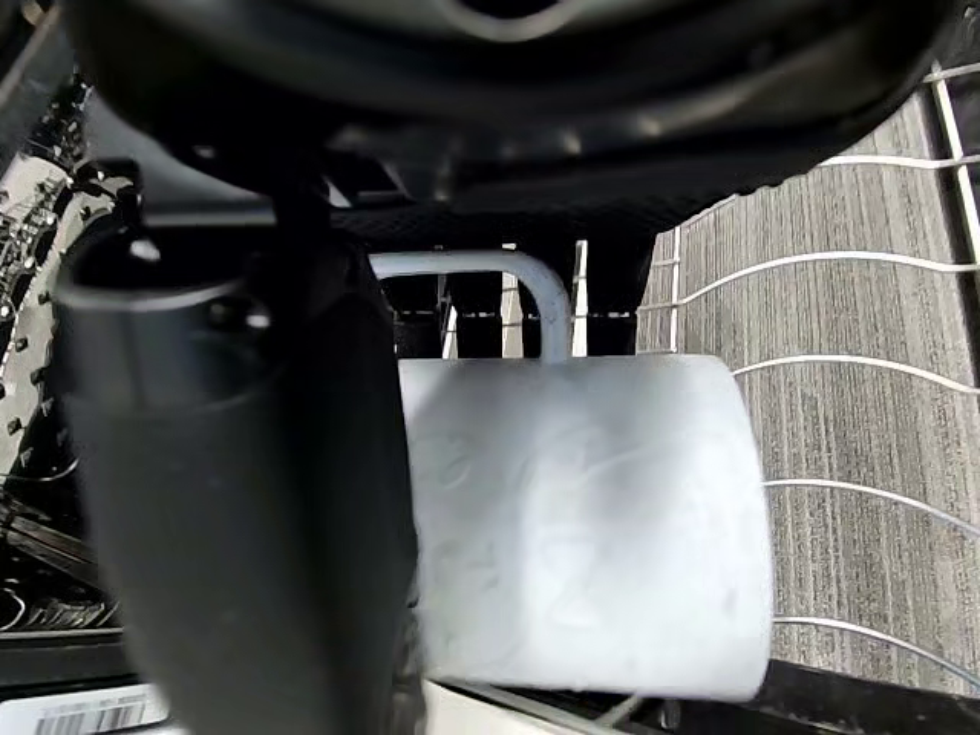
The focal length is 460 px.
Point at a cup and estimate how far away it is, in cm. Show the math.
Location: (590, 513)
Edges: (555, 274), (610, 690)
Size in the image = √((610 - 555)² + (690 - 274)²) = 420 px
Physical size ≈ 7.7 cm
Depth = focal length · physical size / size in the image = 460 · 7.7 / 420 = 8.4 cm
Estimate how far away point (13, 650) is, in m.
0.161
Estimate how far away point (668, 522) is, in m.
0.079
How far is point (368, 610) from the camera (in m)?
0.060
